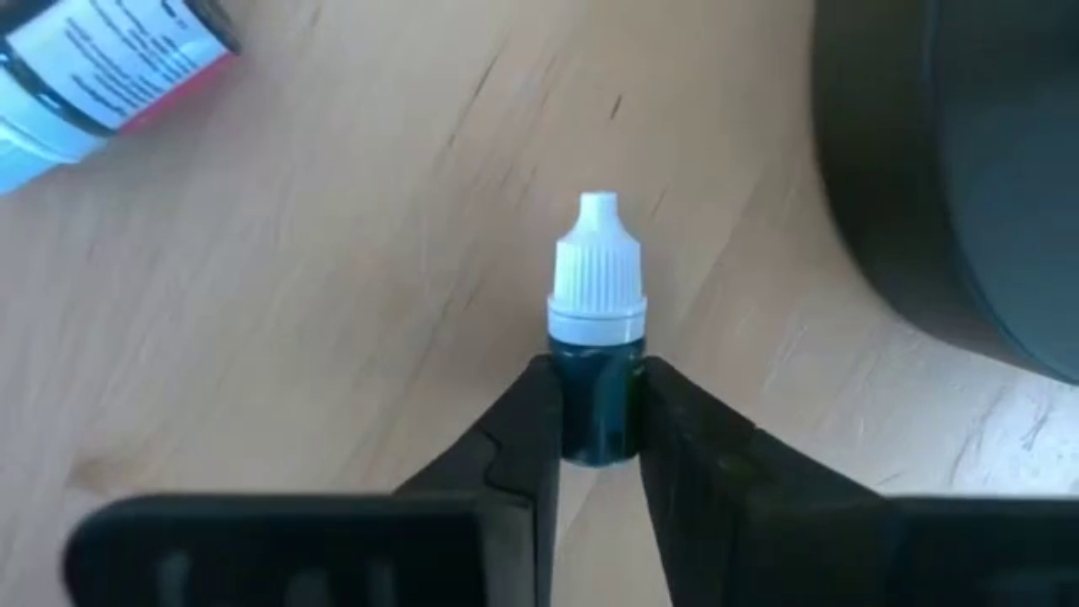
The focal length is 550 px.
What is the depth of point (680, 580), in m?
0.079
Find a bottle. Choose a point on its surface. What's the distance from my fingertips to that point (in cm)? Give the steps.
Where the fingertips would meet: at (591, 396), depth: about 10.9 cm
Bottle: at (597, 304), depth: about 9.4 cm
Ahead = object depth - fingertip depth = 9.4 - 10.9 = -1.5 cm
Right of the fingertips: about 0.0 cm
Down from the fingertips: about -1.8 cm
Distance = sqrt(ahead^2 + right^2 + down^2) = sqrt((-1.5)^2 + 0.0^2 + (-1.8)^2) = 2.3 cm
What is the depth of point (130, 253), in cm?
8.8
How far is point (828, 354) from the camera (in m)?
0.122
